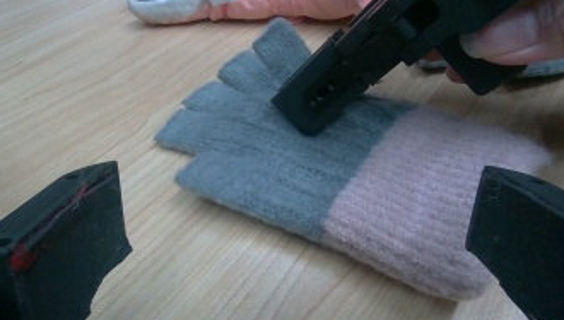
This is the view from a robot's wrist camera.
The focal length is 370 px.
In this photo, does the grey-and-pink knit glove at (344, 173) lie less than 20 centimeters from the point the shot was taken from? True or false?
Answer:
true
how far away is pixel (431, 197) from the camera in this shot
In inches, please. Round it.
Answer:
About 5 inches.
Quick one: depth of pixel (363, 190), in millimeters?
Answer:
143 millimeters from the camera.
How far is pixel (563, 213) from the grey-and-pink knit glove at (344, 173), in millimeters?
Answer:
approx 86 millimeters
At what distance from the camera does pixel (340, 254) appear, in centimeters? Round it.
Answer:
Estimated at 14 centimeters.
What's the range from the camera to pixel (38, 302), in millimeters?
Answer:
About 62 millimeters.
